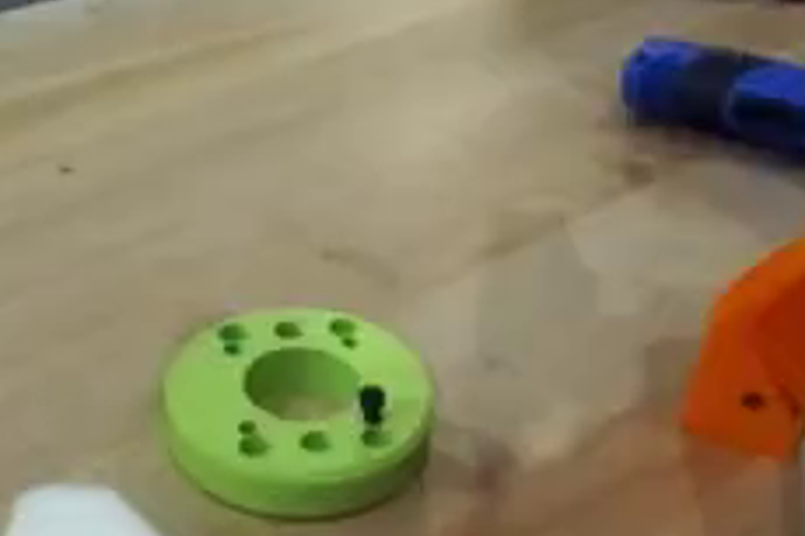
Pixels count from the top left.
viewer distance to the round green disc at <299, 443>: 39.8 cm
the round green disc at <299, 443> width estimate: 8.6 cm
